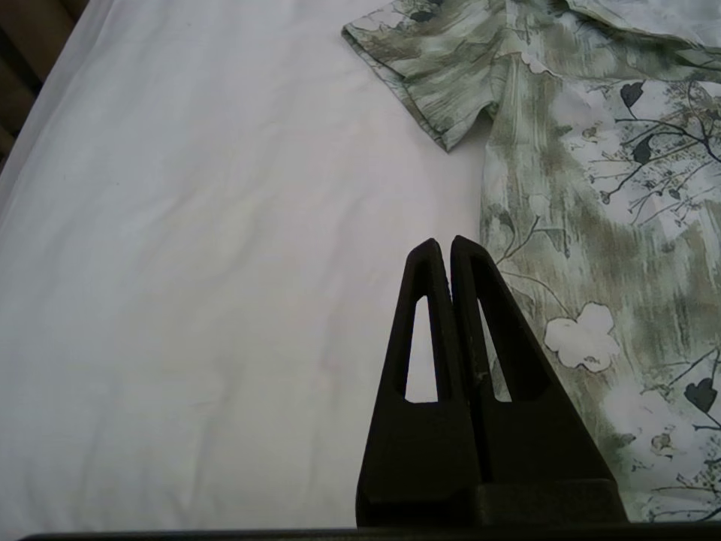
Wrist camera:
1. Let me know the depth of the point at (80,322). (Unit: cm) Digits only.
34
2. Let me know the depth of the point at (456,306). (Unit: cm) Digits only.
11
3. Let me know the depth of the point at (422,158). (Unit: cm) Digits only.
37
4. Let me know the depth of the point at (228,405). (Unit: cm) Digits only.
30
